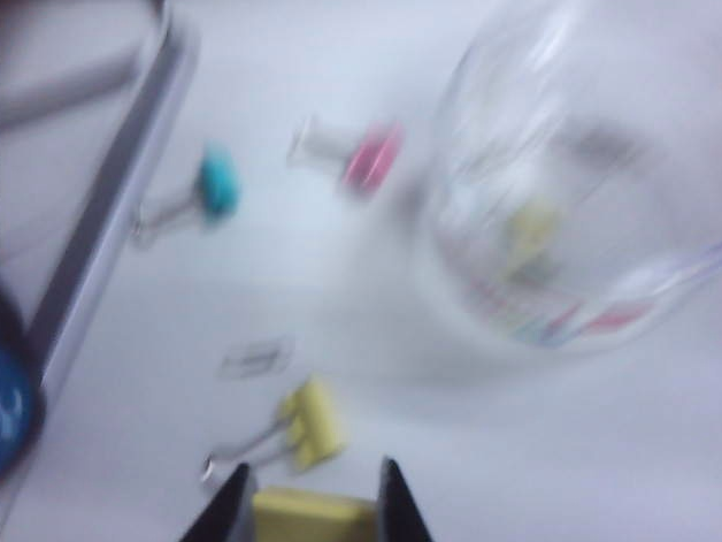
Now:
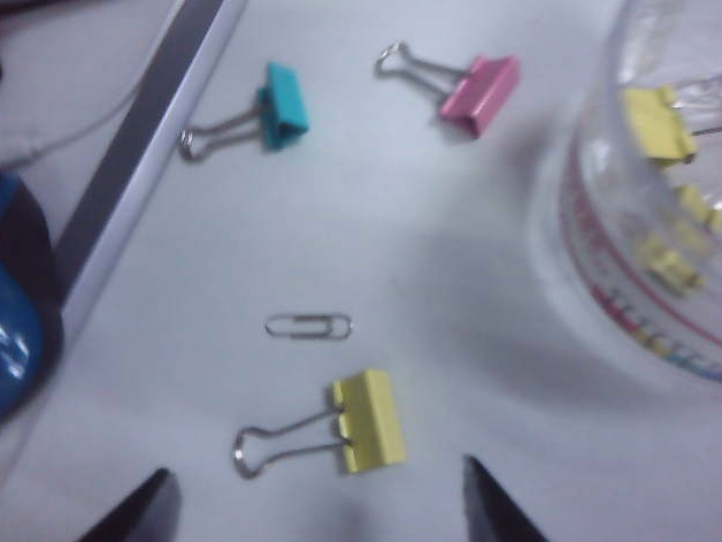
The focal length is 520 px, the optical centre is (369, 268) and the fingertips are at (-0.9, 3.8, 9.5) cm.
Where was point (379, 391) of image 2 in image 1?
[322, 394]
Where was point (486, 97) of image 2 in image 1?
[374, 167]
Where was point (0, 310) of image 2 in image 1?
out of view
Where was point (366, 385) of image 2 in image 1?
[311, 390]
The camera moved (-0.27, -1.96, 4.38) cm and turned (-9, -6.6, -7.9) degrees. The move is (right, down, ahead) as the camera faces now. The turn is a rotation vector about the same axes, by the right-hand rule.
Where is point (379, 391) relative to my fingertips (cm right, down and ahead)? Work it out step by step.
Same point in image 1: (322, 394)
Lens distortion: small
With the camera's turn undone = (322, 394) rotated by (9, 6.6, 7.9) degrees = (372, 306)
Shift in y = 306 - 391 = -85 px
Pixels from centre = 306 - 268 = 38 px
Depth = (focal length × move down - pixels from centre × move ahead) / shift = (520 × (-1.96) - 38 × 4.38) / (-85) = (-1019.2 - 166.44) / (-85) = -1185.64 / (-85) = 13.9 cm
Right of the camera = (x - centre x) × depth / focal length = (379 - 369) × 13.9 / 520 = 0.3 cm
Down from the camera = (y - centre y) × depth / focal length = (391 - 268) × 13.9 / 520 = 3.3 cm
From the fingertips = (right, down, depth) - fingertips = (0.3, 3.3, 13.9) - (-0.9, 3.8, 9.5) = (1.2, -0.5, 4.4) cm
Between the fingers? no
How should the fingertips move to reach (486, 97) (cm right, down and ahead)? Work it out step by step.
Same point in image 1: (374, 167)
Lens distortion: small
With the camera's turn undone = (374, 167) rotated by (9, 6.6, 7.9) degrees = (456, 84)
Shift in x = 456 - 486 = -30 px
Pixels from centre = 456 - 369 = 87 px
Depth = (focal length × move right - pixels from centre × move ahead) / shift = (520 × (-0.27) - 87 × 4.38) / (-30) = (-140.4 - 381.06) / (-30) = -521.46 / (-30) = 17.4 cm
Right of the camera = (x - centre x) × depth / focal length = (486 - 369) × 17.4 / 520 = 3.9 cm
Down from the camera = (y - centre y) × depth / focal length = (97 - 268) × 17.4 / 520 = -5.7 cm
From the fingertips = (right, down, depth) - fingertips = (3.9, -5.7, 17.4) - (-0.9, 3.8, 9.5) = (4.8, -9.5, 7.9) cm
Between the fingers? no
